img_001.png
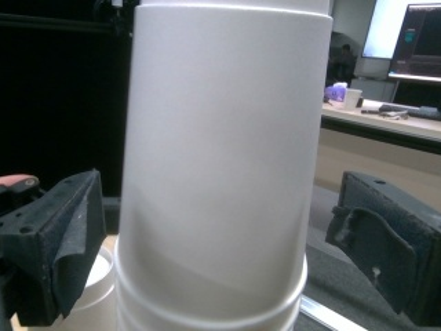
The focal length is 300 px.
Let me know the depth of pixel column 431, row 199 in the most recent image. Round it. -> 4 ft
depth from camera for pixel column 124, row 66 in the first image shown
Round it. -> 4 ft
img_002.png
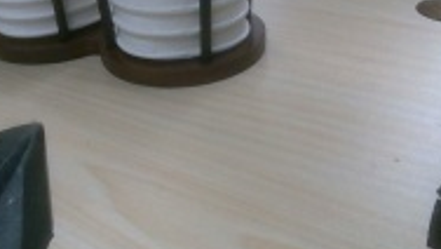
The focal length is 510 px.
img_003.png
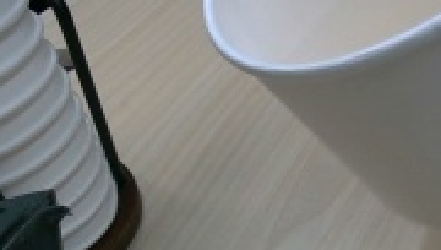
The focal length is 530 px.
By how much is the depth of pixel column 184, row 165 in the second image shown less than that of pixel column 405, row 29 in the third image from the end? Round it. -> 5 ft
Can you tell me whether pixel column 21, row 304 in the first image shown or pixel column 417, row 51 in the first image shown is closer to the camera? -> pixel column 21, row 304 in the first image shown
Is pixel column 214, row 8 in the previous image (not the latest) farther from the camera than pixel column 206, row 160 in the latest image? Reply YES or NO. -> NO
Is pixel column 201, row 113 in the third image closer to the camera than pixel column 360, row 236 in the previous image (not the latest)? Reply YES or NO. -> NO
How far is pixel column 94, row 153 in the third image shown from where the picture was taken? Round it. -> 1 ft
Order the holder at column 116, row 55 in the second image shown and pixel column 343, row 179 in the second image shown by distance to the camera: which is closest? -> pixel column 343, row 179 in the second image shown
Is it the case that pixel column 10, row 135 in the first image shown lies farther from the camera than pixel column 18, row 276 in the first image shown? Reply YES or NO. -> YES
